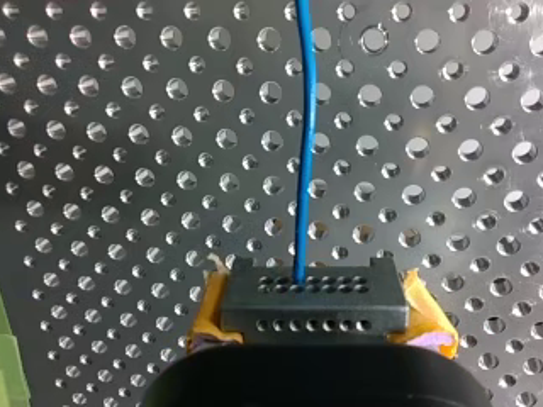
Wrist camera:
From the viewpoint of this photo, the table located at [492, 211] is 8.0 in away.
From the viewpoint of this photo, pixel [123, 19] is 8.4 in away.
From the viewpoint of this photo, pixel [531, 114] is 7.4 in away.
From the viewpoint of this photo, pixel [455, 83] is 7.5 in away.
From the viewpoint of this photo, pixel [184, 133] is 8.9 in away.
From the viewpoint of this photo, pixel [70, 80] is 9.0 in away.
